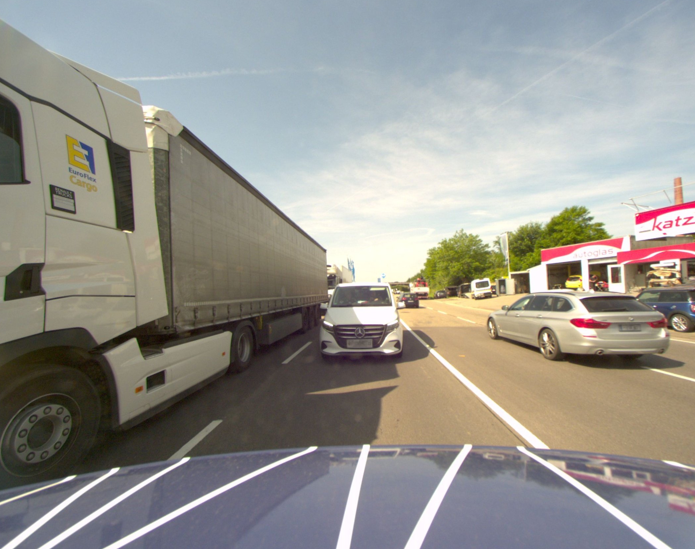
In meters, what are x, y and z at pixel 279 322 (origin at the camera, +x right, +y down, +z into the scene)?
(-2.12, 1.54, 9.64)

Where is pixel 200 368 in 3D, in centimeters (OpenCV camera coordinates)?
(-220, 143, 464)

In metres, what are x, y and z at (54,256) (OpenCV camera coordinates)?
(-2.43, -0.14, 2.71)

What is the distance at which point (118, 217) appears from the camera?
3.34m

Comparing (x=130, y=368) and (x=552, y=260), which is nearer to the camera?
(x=130, y=368)

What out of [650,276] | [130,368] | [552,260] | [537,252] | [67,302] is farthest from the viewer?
[537,252]

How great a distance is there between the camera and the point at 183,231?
4527mm

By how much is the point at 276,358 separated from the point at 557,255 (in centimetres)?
3233

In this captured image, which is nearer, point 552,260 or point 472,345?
point 472,345

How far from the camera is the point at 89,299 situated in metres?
2.98

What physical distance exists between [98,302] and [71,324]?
1.11 ft

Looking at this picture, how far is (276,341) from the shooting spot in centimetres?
828

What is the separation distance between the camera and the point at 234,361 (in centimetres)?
576

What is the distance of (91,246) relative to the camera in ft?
10.1

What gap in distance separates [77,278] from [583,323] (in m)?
7.14

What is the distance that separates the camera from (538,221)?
44.4 meters

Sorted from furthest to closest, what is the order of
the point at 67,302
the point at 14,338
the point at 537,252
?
the point at 537,252, the point at 67,302, the point at 14,338

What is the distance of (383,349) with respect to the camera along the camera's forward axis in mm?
6273

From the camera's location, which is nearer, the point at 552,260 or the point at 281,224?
the point at 281,224

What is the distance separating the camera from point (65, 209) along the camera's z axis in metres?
2.86

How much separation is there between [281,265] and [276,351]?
254 centimetres

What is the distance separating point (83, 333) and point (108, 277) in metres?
0.62

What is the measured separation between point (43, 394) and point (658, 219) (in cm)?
2299
